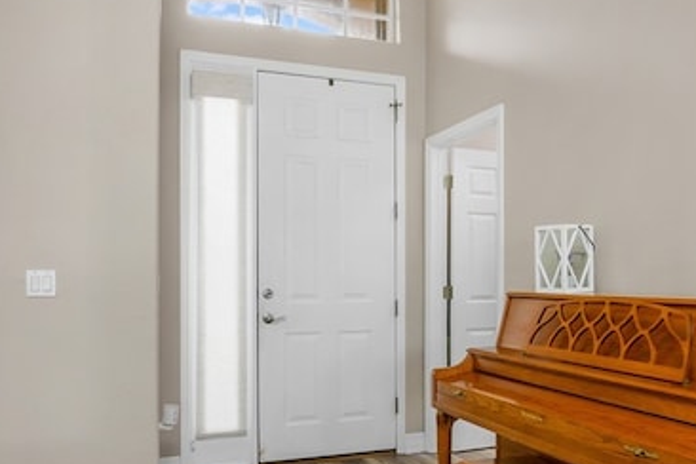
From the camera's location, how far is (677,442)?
1.56 metres

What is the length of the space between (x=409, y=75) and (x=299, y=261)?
148cm

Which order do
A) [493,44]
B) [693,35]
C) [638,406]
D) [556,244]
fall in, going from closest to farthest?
[638,406]
[693,35]
[556,244]
[493,44]

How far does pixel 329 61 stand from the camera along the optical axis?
4265mm

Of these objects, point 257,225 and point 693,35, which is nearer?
point 693,35

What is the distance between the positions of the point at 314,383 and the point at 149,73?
2.08 metres

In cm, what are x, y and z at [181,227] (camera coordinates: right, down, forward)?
(-97, -2, 389)

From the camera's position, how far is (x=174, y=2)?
13.1 ft

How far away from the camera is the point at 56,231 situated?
2931 mm

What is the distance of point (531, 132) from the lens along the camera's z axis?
3.21m

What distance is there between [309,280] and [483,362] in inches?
66.1

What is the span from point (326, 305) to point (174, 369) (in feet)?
3.28

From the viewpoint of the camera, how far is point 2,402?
2815mm

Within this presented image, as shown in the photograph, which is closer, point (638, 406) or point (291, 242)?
point (638, 406)

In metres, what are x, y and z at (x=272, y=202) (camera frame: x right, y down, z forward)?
(-0.46, -0.17, 4.07)

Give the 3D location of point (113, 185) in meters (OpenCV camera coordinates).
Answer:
(-1.05, -0.20, 3.01)

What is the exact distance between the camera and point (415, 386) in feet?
14.0

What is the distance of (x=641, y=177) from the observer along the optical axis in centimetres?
248

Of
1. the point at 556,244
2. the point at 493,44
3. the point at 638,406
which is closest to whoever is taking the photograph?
the point at 638,406

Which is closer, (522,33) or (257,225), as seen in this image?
(522,33)

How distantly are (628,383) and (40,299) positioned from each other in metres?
2.42

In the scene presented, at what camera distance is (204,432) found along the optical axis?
3.86 m

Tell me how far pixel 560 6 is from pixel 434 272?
1860mm
